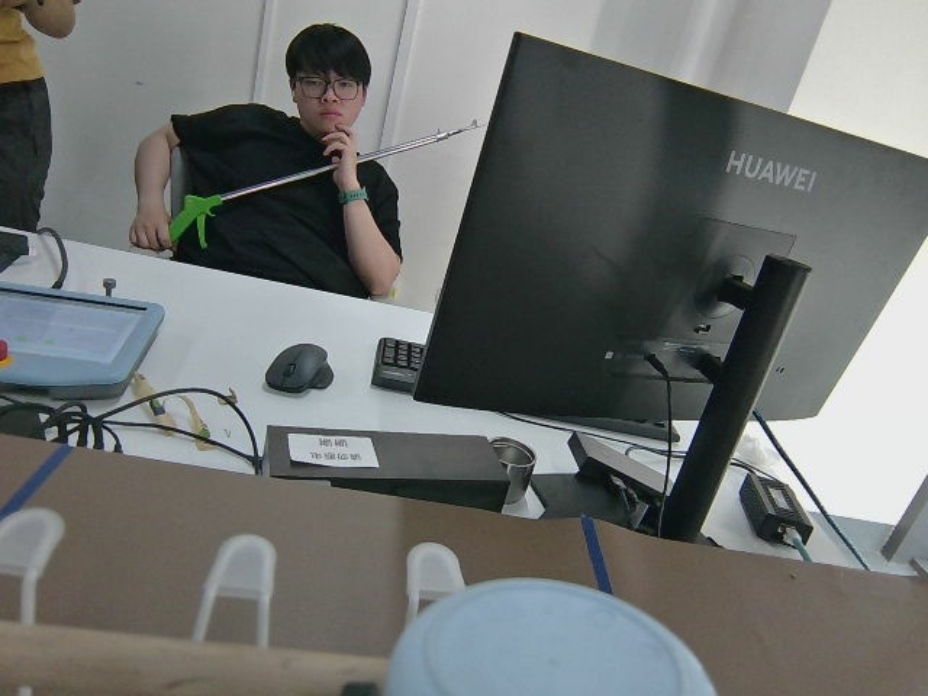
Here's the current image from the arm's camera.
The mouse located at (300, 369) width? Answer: approx. 8.0 cm
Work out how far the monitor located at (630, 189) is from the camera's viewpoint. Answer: approx. 55.1 cm
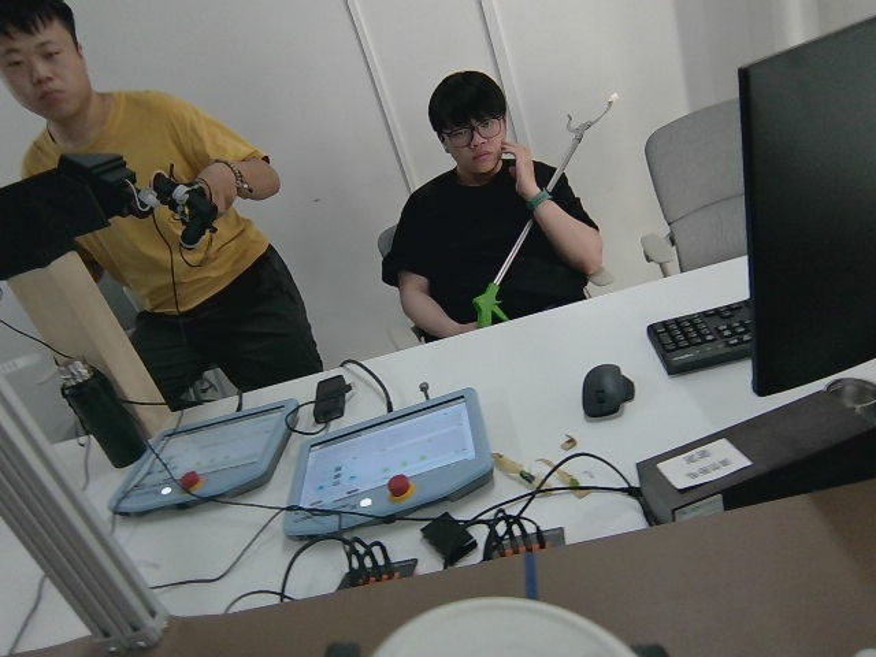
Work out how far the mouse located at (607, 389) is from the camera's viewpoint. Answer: approx. 89.0 cm
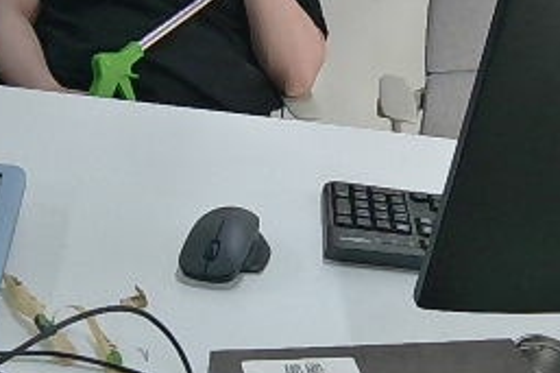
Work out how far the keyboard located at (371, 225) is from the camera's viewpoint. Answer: approx. 96.6 cm
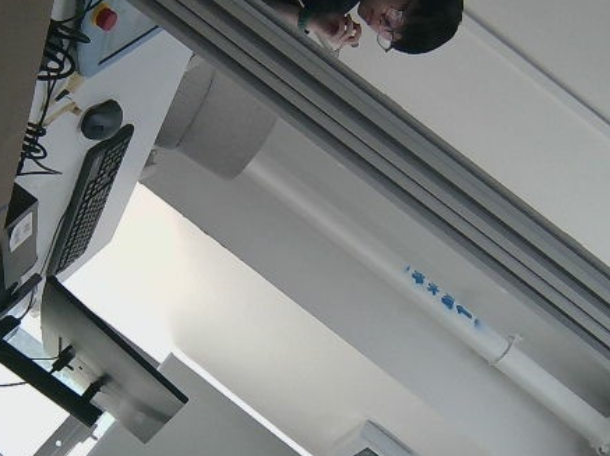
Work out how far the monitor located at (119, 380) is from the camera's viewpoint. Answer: approx. 120.1 cm
